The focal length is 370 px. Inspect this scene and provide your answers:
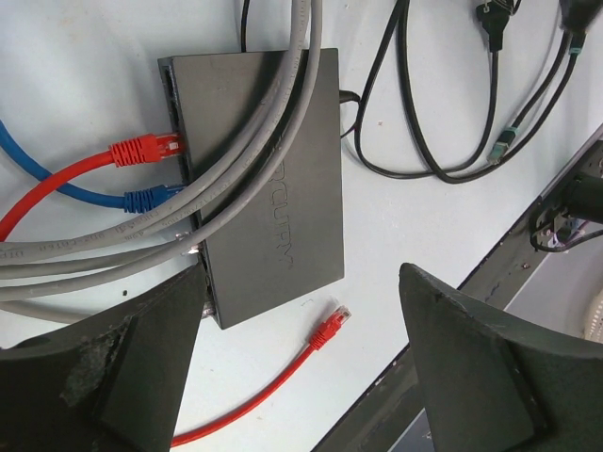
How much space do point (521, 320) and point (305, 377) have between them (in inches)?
10.54

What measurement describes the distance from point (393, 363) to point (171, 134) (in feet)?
1.106

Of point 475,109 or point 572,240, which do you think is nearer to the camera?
point 475,109

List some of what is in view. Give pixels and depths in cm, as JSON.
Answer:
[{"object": "loose red plug", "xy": [332, 326], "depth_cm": 31.0}, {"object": "switch", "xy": [274, 188], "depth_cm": 22.2}, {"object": "blue plug", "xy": [152, 198], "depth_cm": 19.7}]

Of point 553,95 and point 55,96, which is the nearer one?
point 55,96

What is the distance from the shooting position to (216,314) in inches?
9.07

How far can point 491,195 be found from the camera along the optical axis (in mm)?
425

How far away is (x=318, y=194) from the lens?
9.57 inches

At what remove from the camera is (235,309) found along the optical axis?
23.2 centimetres

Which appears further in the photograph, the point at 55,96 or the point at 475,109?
the point at 475,109

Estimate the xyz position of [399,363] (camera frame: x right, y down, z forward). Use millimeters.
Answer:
(107, 151, 412)

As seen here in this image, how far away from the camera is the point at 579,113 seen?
0.498 m

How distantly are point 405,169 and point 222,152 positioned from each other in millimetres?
185

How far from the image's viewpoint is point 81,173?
177 mm

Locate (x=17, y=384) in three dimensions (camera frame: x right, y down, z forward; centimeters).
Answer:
(-4.2, 2.3, 5.3)

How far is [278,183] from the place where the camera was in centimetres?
22.3

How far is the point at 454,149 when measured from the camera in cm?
35.7

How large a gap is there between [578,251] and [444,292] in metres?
0.700
